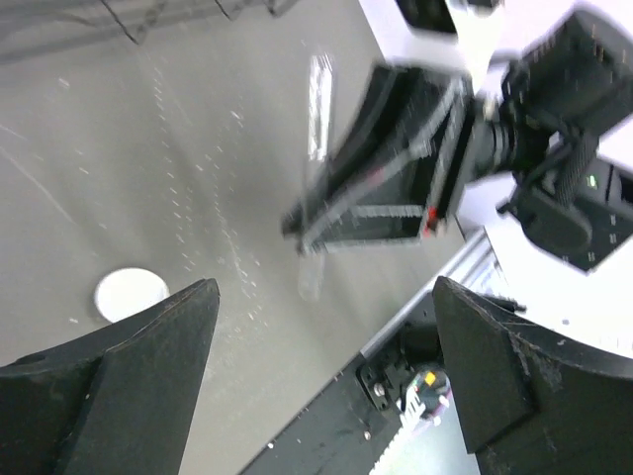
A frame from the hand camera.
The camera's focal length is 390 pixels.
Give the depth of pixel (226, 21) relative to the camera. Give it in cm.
44.4 cm

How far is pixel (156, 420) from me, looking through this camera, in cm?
9.7 cm

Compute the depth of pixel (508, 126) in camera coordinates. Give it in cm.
26.4 cm

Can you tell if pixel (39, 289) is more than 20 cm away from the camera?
Yes

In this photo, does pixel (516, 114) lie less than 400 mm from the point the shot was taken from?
Yes

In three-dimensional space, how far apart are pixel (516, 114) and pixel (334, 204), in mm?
150 mm

